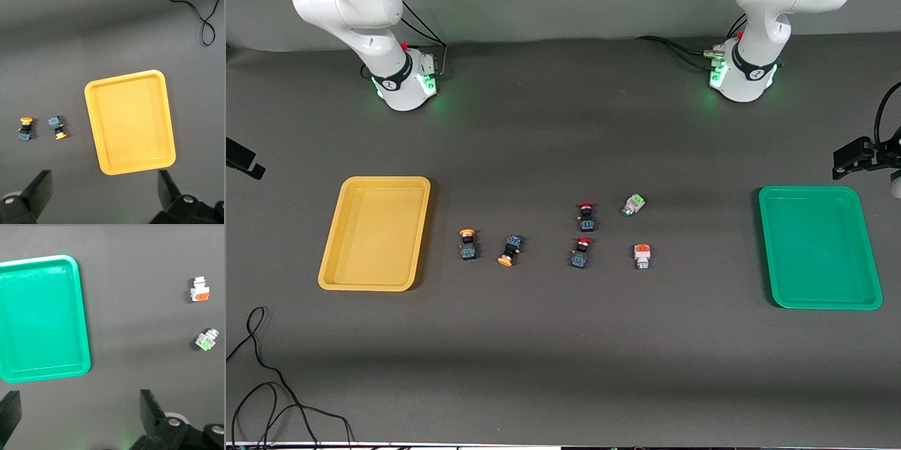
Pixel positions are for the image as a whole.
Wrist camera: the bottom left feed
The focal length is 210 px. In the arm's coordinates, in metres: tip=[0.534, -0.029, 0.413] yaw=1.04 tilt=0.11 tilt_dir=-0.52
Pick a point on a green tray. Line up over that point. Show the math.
Green tray: pixel (34, 318)
Where the gripper would land: (89, 319)
Gap right in the picture ≈ -0.155 m
Gap up in the picture ≈ 0.007 m
Picture right, in the arm's axes = (cos(yaw), sin(yaw)) = (cos(1.04), sin(1.04)) = (0.506, 0.862)
Picture up, in the arm's axes = (-sin(yaw), cos(yaw)) = (-0.862, 0.506)
Move = gap right · picture right + gap up · picture up = -0.155 · (0.506, 0.862) + 0.007 · (-0.862, 0.506) = (-0.084, -0.130) m
Goal = tip + move = (0.534, -0.029) + (-0.084, -0.130) = (0.450, -0.159) m
Distance to move = √((-0.084)² + (-0.130)²) = 0.155 m
Lined up before moving (within 0.02 m)? 0.155 ≥ 0.02, so no
